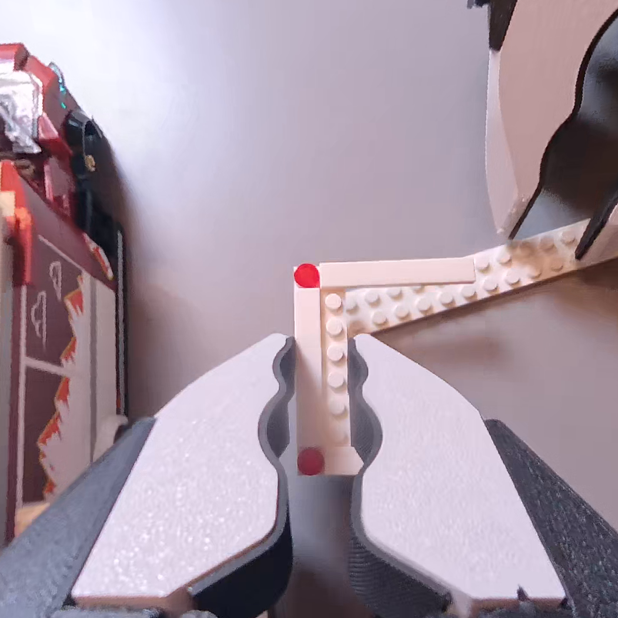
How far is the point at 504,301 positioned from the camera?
0.167m

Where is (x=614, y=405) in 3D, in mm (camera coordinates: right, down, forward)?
(104, 34, 154)

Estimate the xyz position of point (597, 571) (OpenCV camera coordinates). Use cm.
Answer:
(4.1, 3.7, 6.1)

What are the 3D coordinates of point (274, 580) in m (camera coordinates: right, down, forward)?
(-0.005, 0.043, 0.069)

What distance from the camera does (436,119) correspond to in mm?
189

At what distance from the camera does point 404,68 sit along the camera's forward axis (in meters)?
0.196

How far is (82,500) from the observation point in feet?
0.244

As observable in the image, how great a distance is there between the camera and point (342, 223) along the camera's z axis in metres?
0.177

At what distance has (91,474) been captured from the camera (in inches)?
3.11

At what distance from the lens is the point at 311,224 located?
0.177m

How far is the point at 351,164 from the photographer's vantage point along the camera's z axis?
184 millimetres

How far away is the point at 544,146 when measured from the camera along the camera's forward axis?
0.140 metres
